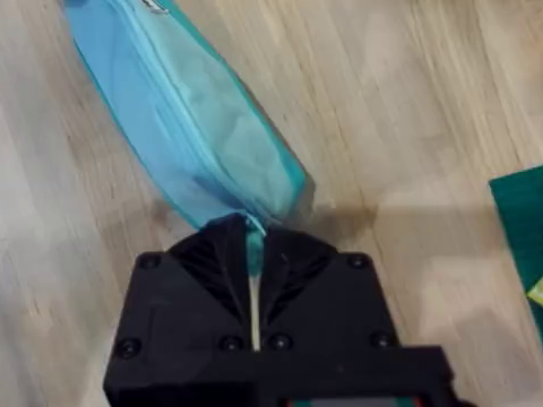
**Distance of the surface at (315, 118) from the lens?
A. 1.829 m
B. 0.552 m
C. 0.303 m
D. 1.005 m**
C

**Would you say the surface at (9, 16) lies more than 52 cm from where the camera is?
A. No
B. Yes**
A

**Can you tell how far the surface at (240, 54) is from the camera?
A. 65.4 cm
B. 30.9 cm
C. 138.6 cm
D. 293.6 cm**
B

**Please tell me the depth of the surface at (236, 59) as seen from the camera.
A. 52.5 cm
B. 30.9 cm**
B

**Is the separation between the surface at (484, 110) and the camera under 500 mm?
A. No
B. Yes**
B

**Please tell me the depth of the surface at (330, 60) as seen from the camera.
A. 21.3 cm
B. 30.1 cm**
B

